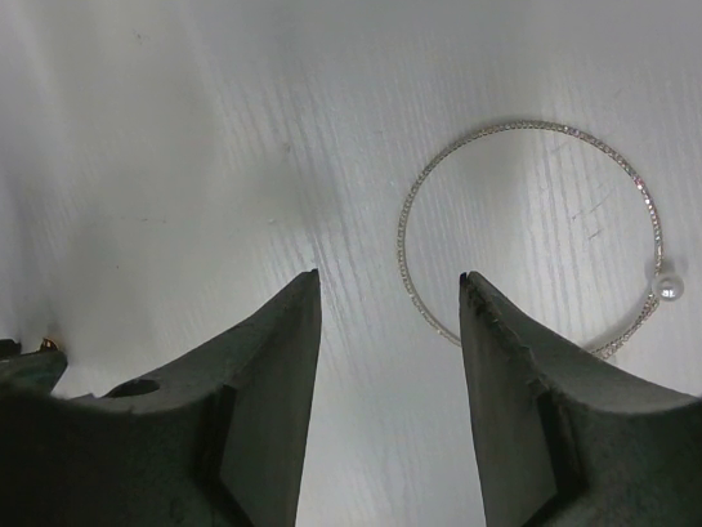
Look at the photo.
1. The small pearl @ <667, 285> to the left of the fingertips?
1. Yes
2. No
2. No
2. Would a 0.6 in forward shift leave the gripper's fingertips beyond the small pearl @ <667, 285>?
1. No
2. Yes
1. No
